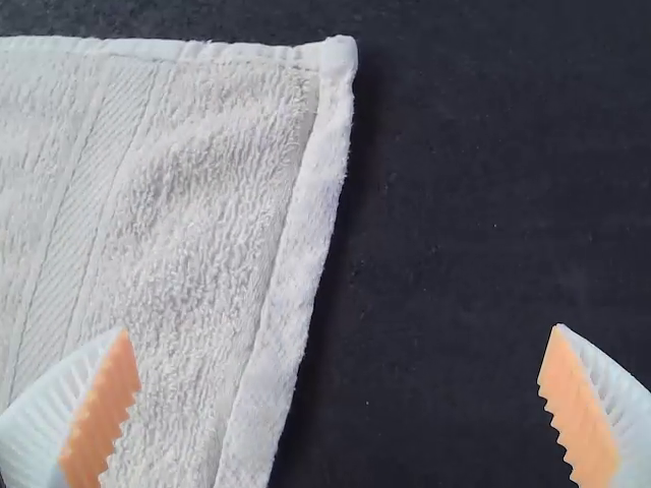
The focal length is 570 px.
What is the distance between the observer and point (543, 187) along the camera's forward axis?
0.545 feet

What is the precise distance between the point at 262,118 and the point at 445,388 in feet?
0.32

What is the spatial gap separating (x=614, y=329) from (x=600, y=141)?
0.07 meters

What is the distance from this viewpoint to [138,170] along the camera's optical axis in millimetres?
170

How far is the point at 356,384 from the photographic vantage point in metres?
0.15

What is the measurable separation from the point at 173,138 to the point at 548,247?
124 millimetres

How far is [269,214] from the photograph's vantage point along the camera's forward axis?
16.4cm

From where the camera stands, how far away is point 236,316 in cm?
15.6

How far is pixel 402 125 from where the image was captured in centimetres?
17.3

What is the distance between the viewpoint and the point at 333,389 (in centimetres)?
15.3

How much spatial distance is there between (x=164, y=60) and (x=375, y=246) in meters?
0.10

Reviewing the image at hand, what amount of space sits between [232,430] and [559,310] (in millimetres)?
101

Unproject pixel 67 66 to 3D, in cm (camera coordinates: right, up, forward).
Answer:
(-10.5, 7.5, 18.6)

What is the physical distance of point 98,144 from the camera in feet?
0.57

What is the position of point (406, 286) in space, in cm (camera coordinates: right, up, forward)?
(2.1, -0.9, 15.9)

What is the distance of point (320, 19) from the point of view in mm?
185

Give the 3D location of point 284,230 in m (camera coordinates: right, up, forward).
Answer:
(-0.014, 0.007, 0.162)

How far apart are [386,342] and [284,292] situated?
3.2 centimetres
